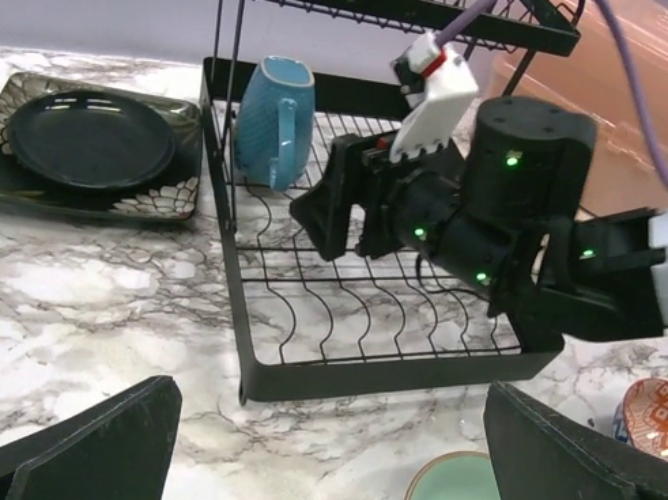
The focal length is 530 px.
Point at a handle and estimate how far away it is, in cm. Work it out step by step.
Location: (282, 166)
Edges: (282, 99), (282, 190)
Span in the image = 190 - 99 = 91 px
True span ~ 8.2 cm
Depth = focal length * true span / span in the image = 530 * 8.2 / 91 = 47.8 cm
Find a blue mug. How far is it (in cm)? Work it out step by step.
Location: (272, 132)
Edges: (261, 182), (291, 59)
Span in the image = sqrt((291 - 261)**2 + (182 - 59)**2) = 127 px
True span ~ 11.8 cm
Depth = focal length * true span / span in the image = 530 * 11.8 / 127 = 49.2 cm
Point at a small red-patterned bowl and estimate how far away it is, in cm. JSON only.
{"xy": [660, 417], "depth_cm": 52.1}
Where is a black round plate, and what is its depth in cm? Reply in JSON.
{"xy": [82, 139], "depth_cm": 51.9}
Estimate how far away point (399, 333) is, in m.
0.481
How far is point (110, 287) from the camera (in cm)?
45.6
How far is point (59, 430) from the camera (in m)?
0.104
